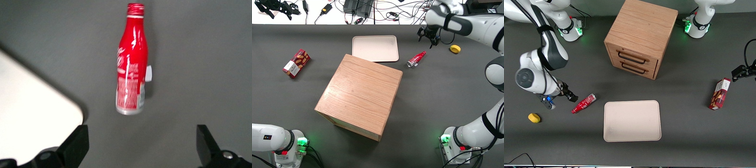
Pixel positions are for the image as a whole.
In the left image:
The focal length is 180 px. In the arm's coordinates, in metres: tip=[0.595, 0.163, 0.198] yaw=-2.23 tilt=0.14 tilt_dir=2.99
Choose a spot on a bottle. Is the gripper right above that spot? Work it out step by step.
Bottle: pixel (131, 75)
Going straight down, the gripper lands at: (140, 75)
Error right in the picture ~ -0.013 m
Error up in the picture ~ 0.001 m
Picture right, in the arm's axes = (cos(yaw), sin(yaw)) = (cos(-2.23), sin(-2.23)) = (-0.612, -0.790)
Picture up, in the arm's axes = (-sin(yaw), cos(yaw)) = (0.790, -0.612)
Move = error right * picture right + error up * picture up = -0.013 * (-0.612, -0.790) + 0.001 * (0.790, -0.612) = (0.009, 0.010) m
Target = tip + move = (0.595, 0.163) + (0.009, 0.010) = (0.604, 0.173) m
Distance to move = sqrt(0.009**2 + 0.010**2) = 0.013 m
Lined up (within 0.02 m)? 0.013 < 0.02, so yes
